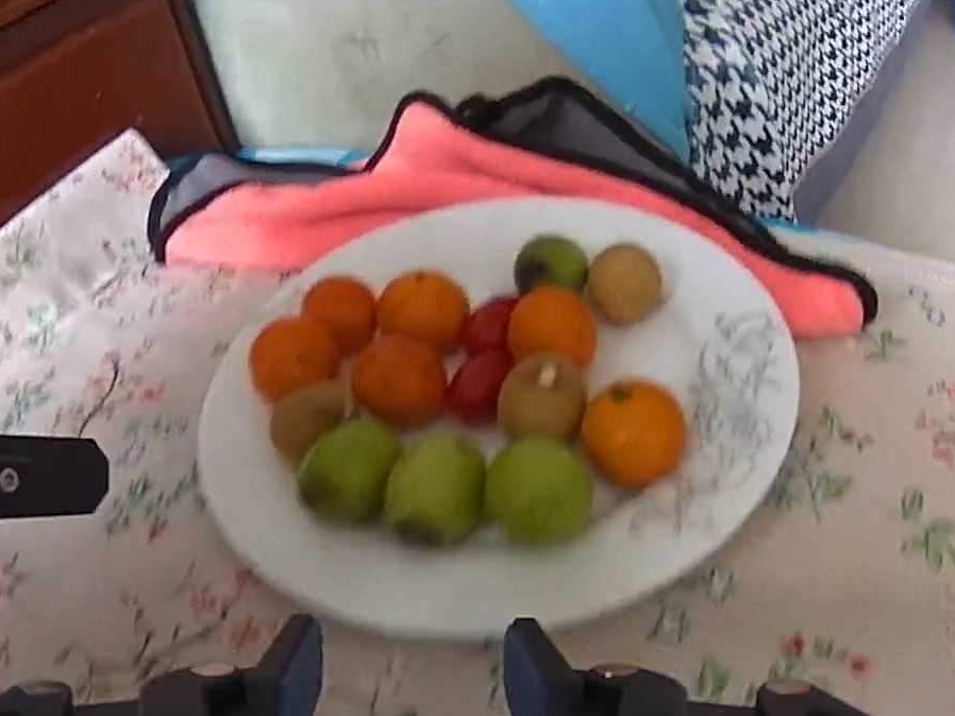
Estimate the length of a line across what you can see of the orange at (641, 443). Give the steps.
Real size ≈ 3.0 cm
Edge pixels: (605, 389), (663, 475)
Size in the image = √((663 − 605)² + (475 − 389)²) = 104 px
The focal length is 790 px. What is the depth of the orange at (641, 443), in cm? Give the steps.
Distance = focal length × real size ÷ size in the image = 790 × 3.0 ÷ 104 = 22.8 cm
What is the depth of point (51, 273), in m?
0.400
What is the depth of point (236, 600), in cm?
23.5
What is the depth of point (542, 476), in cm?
20.6
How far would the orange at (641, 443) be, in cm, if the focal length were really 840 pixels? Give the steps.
Distance = focal length × real size ÷ size in the image = 840 × 3.0 ÷ 104 = 24.2 cm
